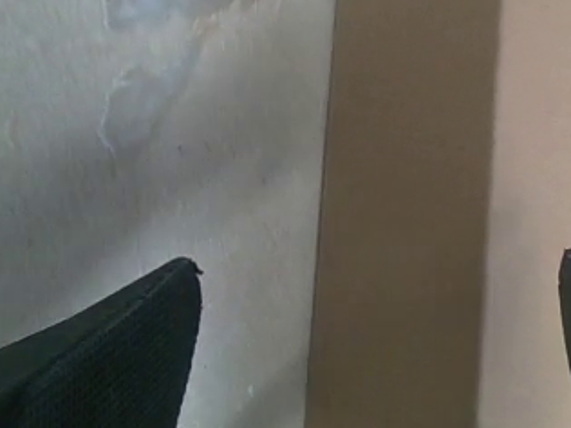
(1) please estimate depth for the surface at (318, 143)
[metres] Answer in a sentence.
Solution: The estimated depth of the surface at (318, 143) from the camera is 0.210 m.
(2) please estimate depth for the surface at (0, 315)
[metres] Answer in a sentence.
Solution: The estimated depth of the surface at (0, 315) from the camera is 0.171 m.
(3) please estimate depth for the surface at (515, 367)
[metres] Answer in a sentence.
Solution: The estimated depth of the surface at (515, 367) from the camera is 0.169 m.
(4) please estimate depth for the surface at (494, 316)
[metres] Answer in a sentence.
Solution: The estimated depth of the surface at (494, 316) from the camera is 0.165 m.
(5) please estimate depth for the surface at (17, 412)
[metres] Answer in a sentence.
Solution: The estimated depth of the surface at (17, 412) from the camera is 0.089 m.
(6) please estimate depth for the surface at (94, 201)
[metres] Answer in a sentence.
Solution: The estimated depth of the surface at (94, 201) from the camera is 0.179 m.
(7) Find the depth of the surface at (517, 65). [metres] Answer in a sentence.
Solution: The camera sees the surface at (517, 65) at a depth of 0.165 m.
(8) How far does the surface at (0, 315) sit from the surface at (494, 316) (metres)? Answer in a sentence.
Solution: Measured point to point, the surface at (494, 316) and the surface at (0, 315) are 0.101 m apart.
